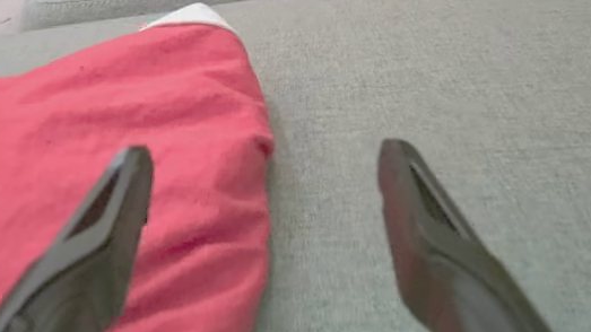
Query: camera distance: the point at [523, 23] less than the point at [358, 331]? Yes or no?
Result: No
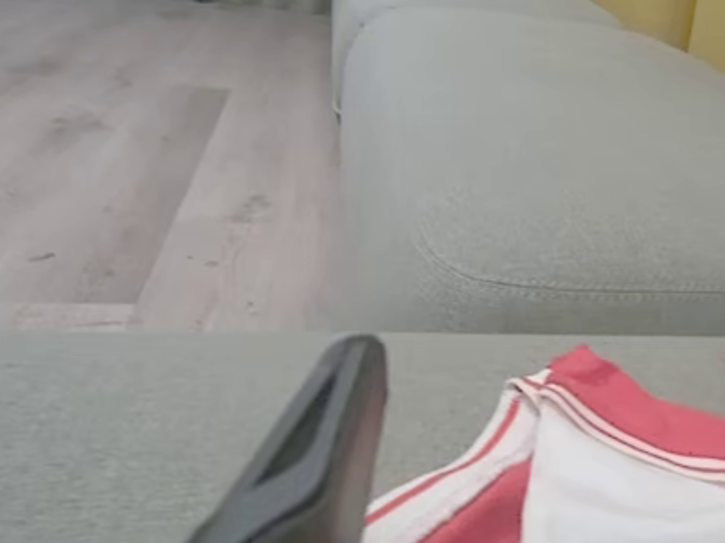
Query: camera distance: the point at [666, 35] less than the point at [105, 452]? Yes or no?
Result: No
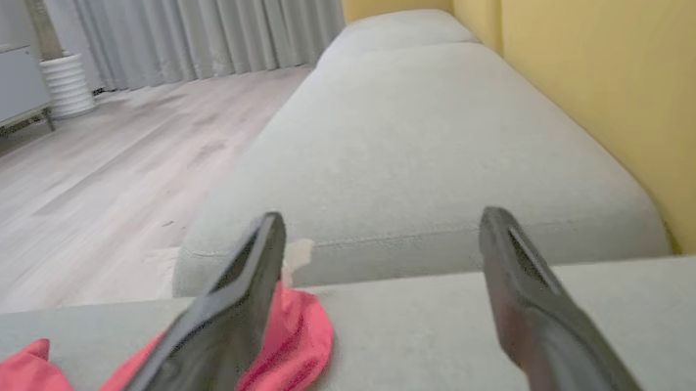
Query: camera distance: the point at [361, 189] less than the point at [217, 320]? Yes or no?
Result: No
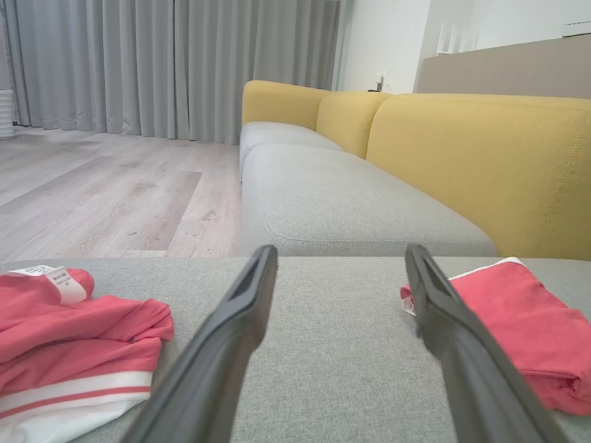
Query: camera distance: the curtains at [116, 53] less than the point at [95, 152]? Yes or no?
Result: No
